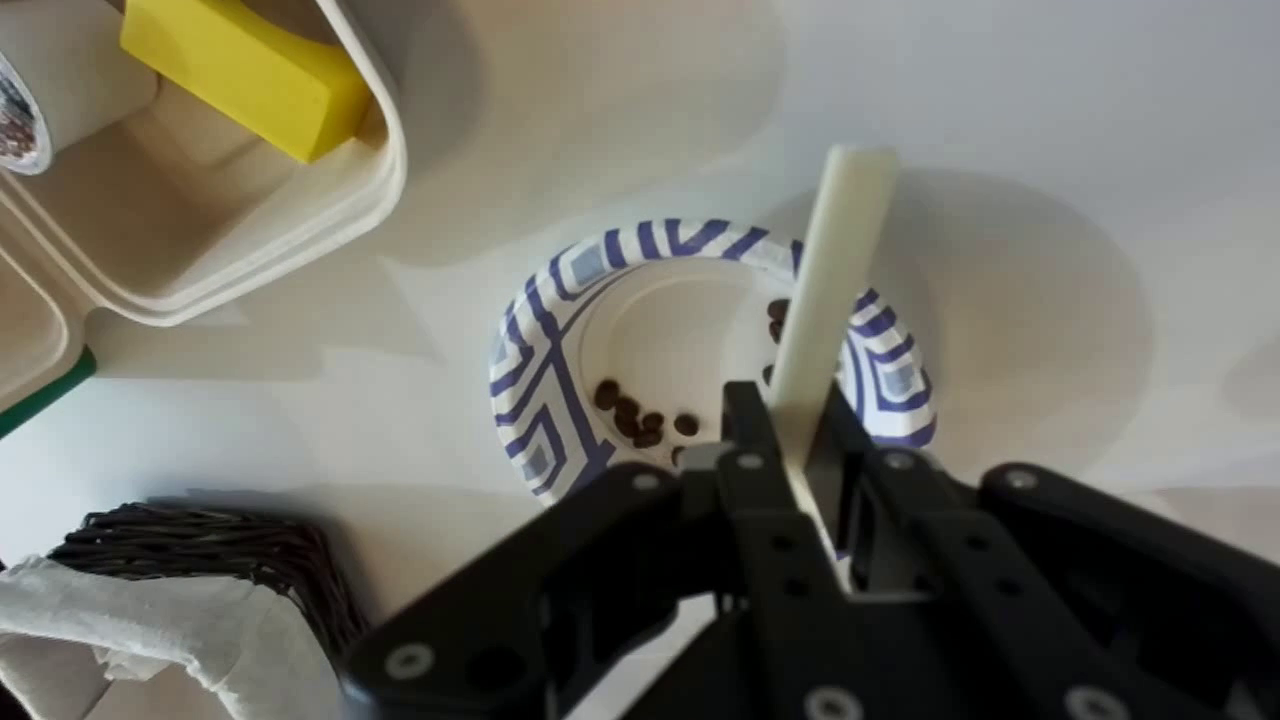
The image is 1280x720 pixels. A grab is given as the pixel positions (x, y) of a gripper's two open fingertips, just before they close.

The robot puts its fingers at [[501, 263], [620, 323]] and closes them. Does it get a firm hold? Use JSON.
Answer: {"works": true}

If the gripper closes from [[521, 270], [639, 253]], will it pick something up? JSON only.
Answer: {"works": false, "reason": "finger_hits_object"}

